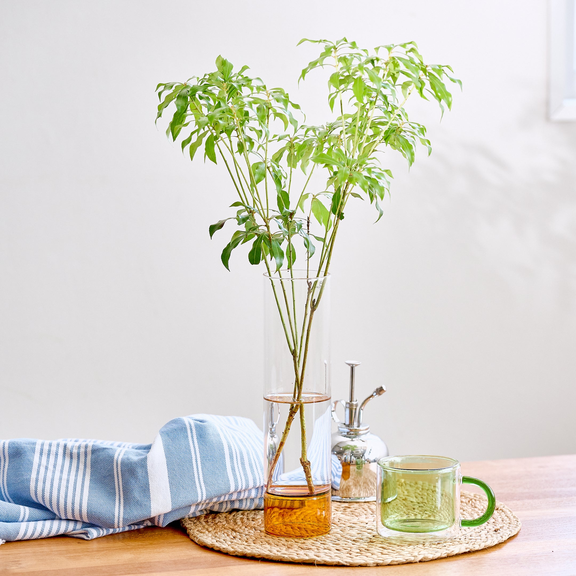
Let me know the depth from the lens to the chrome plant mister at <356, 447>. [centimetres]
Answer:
about 116.3cm
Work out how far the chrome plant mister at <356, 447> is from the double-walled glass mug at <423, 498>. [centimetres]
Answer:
about 17.0cm
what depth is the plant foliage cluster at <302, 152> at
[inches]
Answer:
about 40.7in
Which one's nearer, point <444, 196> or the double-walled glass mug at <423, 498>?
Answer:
the double-walled glass mug at <423, 498>
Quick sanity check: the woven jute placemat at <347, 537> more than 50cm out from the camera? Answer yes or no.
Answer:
yes
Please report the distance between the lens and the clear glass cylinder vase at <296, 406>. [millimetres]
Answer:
about 1029mm
